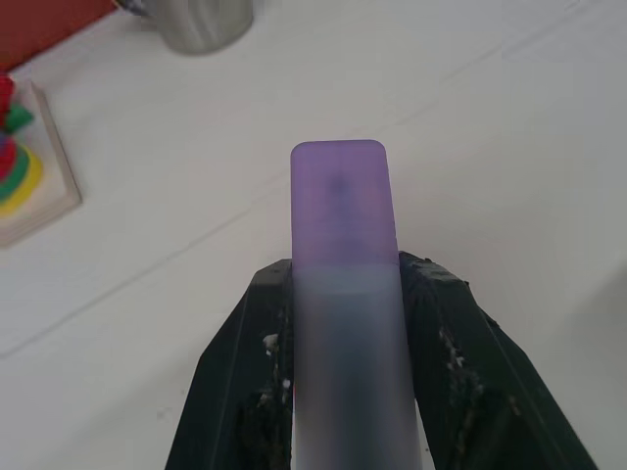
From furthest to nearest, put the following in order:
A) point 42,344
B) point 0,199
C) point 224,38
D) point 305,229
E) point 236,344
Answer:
point 224,38
point 0,199
point 42,344
point 305,229
point 236,344

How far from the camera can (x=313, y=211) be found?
96 mm

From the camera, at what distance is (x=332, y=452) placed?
7.8 cm

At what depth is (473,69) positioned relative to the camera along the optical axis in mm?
223

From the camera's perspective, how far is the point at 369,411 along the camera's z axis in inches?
3.10

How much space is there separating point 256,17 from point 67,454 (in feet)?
0.98

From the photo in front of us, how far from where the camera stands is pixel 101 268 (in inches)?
7.98

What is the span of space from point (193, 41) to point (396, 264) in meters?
0.27

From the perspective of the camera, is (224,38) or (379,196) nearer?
(379,196)

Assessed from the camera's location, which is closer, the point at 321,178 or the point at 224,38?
the point at 321,178

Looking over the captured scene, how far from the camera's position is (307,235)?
9.4 cm

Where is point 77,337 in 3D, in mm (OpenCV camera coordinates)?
(-114, 49, 185)

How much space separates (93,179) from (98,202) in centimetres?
2.1

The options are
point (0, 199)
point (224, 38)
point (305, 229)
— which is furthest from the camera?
point (224, 38)

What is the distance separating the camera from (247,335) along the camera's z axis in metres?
0.07

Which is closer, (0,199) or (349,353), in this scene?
(349,353)

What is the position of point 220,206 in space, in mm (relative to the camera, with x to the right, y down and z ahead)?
(-50, -17, 208)

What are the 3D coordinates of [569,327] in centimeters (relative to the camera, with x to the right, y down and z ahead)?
(9.6, 3.4, 14.2)

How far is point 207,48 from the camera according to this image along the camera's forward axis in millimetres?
285

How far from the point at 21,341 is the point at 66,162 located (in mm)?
115

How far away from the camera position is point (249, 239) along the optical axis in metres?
0.19

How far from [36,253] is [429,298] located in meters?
0.23
